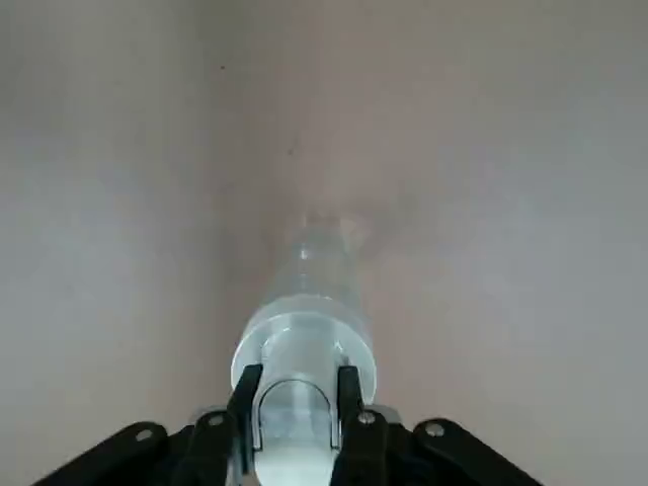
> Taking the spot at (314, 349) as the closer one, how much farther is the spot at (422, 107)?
9.3 inches
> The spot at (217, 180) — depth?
15.7 inches
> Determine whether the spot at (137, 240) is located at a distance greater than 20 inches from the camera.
No
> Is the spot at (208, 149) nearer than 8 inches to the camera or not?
No
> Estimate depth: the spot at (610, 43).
14.5 inches
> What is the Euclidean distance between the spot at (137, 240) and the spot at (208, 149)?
4.9 inches
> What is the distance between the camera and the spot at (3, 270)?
16.6 inches
